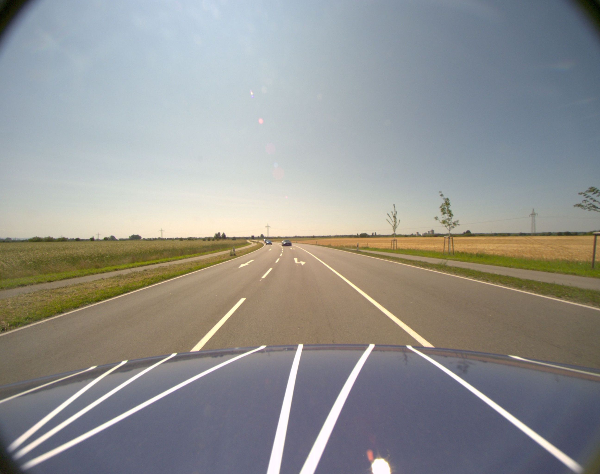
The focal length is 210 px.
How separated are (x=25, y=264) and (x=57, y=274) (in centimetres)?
161

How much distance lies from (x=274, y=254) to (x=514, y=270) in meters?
19.5

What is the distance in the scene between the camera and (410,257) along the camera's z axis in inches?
774

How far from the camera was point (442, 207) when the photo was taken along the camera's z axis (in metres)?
19.3

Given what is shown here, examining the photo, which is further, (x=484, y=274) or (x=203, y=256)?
(x=203, y=256)

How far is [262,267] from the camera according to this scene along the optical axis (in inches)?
517

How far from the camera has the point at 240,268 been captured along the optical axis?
1276 cm

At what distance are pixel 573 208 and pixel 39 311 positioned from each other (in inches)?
841

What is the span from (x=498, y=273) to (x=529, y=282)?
89.6 inches

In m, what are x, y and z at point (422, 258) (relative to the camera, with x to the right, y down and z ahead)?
(10.34, 1.67, 17.99)

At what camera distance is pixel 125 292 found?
7.19 m

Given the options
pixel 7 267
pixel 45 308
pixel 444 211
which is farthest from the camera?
pixel 444 211

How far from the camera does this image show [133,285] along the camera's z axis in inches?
334

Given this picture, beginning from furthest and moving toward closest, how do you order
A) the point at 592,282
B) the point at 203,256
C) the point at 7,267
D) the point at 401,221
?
1. the point at 401,221
2. the point at 203,256
3. the point at 7,267
4. the point at 592,282

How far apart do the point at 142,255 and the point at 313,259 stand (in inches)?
622

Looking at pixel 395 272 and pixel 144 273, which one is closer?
pixel 395 272

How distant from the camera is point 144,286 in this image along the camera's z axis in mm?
8205

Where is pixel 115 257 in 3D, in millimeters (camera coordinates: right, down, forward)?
(-14889, 1445, 16866)

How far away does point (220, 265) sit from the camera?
50.0ft

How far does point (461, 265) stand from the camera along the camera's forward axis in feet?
45.1

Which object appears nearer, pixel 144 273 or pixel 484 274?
pixel 484 274

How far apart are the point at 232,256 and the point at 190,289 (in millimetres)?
14174

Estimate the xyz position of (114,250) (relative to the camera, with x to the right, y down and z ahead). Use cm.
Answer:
(-1746, 104, 1972)
